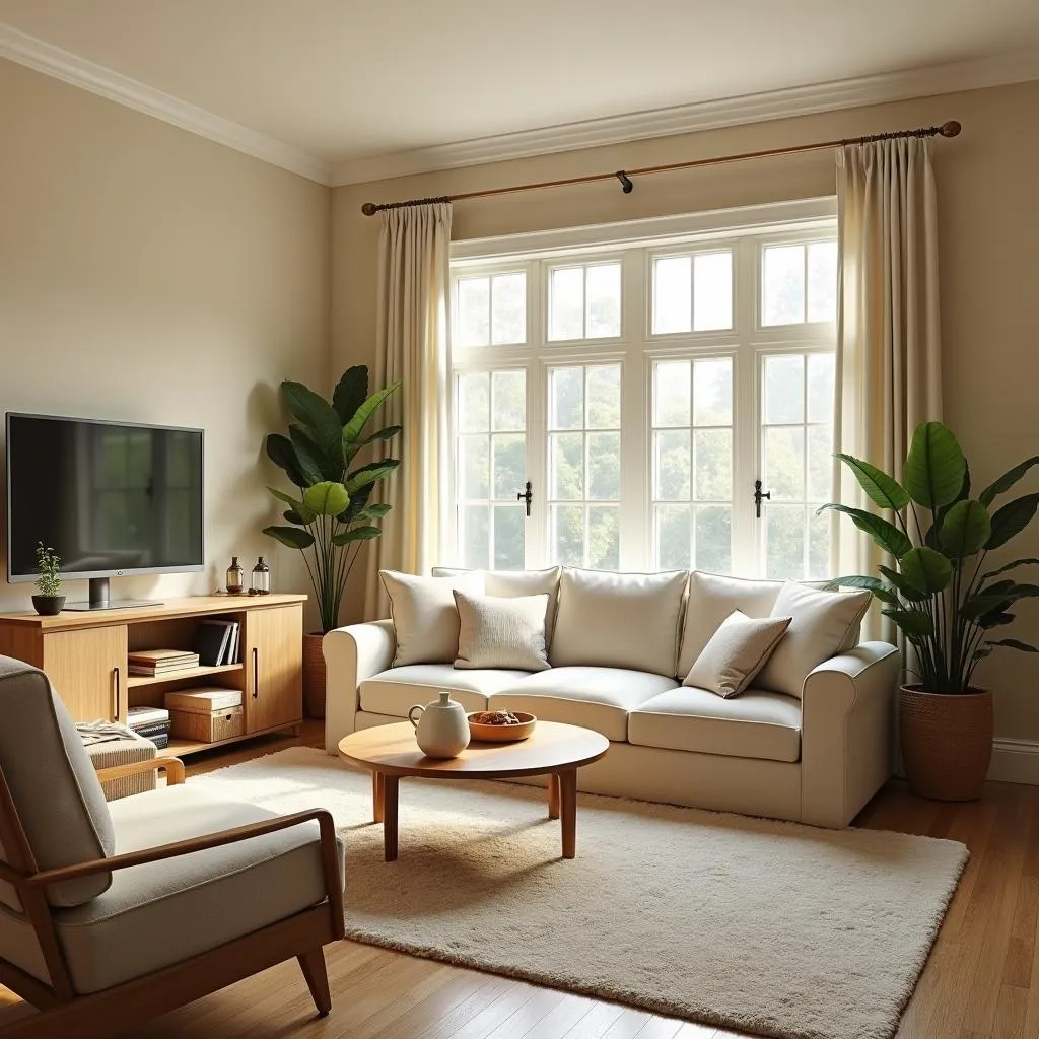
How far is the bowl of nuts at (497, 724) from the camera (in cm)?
362.7
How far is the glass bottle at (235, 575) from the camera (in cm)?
529.3
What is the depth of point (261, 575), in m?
5.379
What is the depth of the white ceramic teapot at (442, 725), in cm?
338.7
